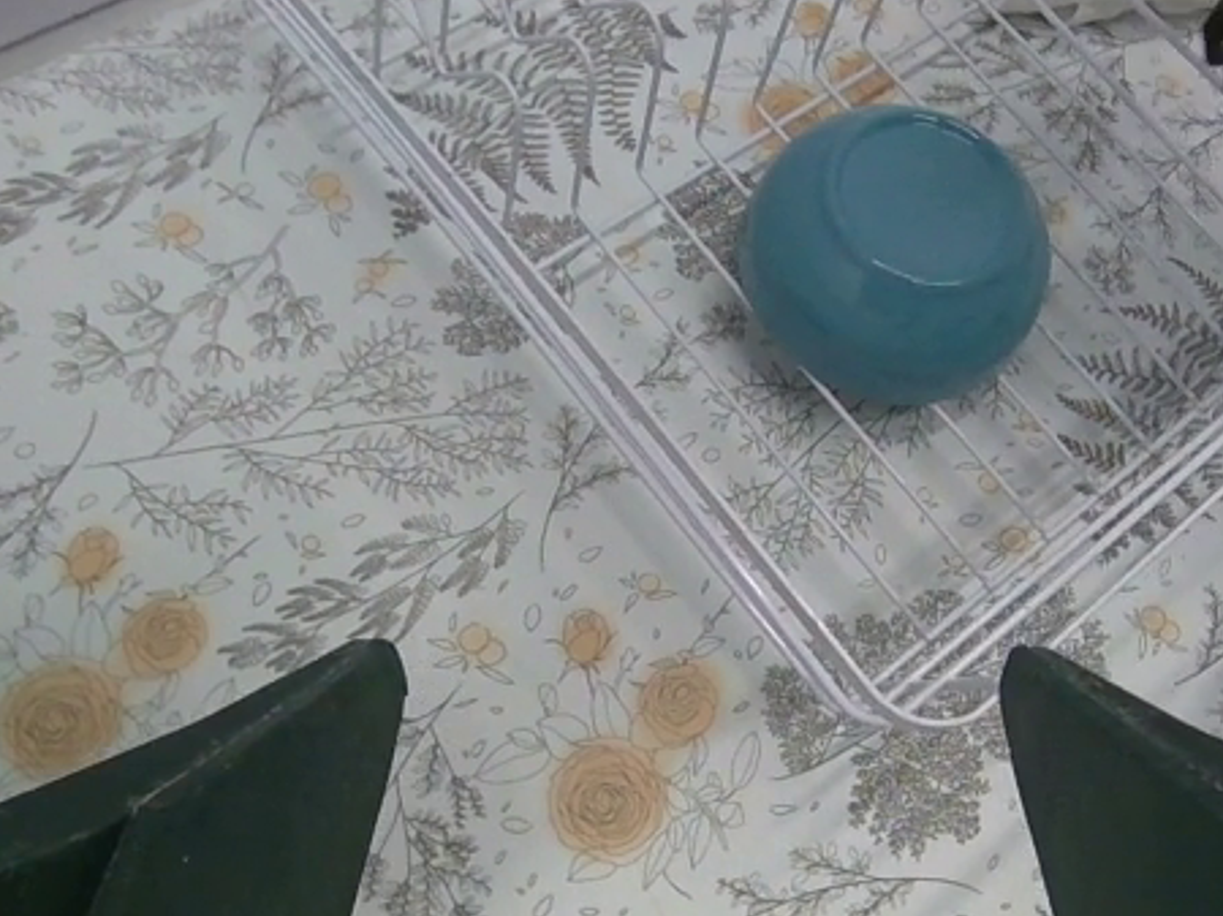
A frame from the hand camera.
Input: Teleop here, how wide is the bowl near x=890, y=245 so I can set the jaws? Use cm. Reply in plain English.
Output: Close to 10.8cm.
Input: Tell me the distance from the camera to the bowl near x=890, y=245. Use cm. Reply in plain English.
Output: About 35.8cm.
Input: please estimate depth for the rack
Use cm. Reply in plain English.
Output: 45.2cm from the camera.
